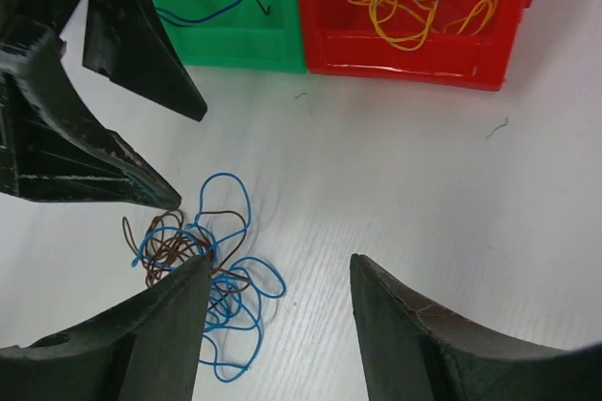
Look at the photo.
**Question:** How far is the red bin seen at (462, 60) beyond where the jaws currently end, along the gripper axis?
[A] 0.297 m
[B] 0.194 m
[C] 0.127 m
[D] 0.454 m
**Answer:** C

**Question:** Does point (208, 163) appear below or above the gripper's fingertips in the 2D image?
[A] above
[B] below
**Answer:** A

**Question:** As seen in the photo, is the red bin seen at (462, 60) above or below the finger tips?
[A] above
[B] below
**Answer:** A

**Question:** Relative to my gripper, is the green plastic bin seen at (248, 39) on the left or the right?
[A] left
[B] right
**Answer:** A

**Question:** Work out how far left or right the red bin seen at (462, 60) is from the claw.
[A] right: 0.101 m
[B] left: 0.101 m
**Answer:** A

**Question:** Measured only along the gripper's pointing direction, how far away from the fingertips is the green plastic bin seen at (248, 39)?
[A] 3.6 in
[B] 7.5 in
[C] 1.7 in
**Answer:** B

